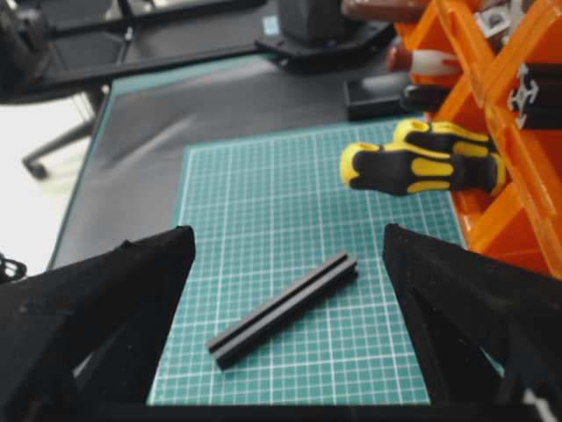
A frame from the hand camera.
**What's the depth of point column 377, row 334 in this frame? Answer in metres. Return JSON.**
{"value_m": 0.445}

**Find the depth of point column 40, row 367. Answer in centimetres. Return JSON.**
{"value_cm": 7.9}

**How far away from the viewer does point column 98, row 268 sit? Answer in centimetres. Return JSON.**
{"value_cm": 11.1}

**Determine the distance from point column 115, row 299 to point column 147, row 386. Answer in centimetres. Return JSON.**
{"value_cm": 3.0}

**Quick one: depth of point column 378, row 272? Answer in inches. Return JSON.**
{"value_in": 19.1}

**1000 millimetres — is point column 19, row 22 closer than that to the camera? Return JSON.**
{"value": true}

